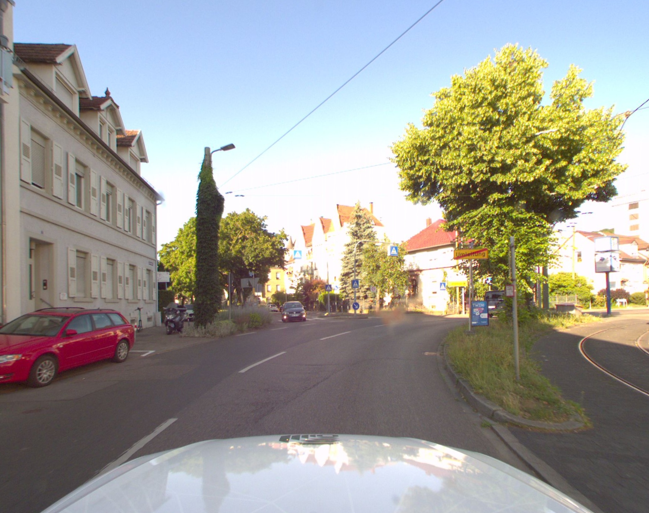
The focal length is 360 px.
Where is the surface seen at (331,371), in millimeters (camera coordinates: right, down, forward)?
(116, 2263, 7006)

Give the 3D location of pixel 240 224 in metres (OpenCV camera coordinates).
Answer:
(-8.82, -3.19, 37.49)

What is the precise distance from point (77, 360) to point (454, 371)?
800 cm

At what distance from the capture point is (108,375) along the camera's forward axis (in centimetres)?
710

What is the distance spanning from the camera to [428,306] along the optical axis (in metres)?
41.8

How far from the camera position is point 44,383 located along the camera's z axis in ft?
21.3

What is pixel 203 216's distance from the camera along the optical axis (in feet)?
52.6

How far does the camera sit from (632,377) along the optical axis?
696 cm

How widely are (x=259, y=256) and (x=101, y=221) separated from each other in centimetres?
2165

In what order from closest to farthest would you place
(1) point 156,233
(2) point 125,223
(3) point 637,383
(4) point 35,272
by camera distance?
1. (3) point 637,383
2. (4) point 35,272
3. (2) point 125,223
4. (1) point 156,233

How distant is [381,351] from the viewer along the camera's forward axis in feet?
31.4

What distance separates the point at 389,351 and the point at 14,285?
1110cm

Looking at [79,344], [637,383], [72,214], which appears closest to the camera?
[637,383]

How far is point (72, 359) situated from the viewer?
7452 millimetres

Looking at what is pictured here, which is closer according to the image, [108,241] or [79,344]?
[79,344]

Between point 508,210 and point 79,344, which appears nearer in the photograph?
point 79,344

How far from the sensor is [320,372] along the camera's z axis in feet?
23.0

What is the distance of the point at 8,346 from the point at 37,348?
0.46m

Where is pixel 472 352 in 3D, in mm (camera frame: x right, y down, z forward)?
(3003, 1958, 7406)

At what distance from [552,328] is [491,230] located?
5.53 m

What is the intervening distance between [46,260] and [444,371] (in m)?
13.4

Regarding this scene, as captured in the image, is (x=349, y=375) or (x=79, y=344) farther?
(x=79, y=344)

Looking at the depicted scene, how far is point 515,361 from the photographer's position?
7.31m
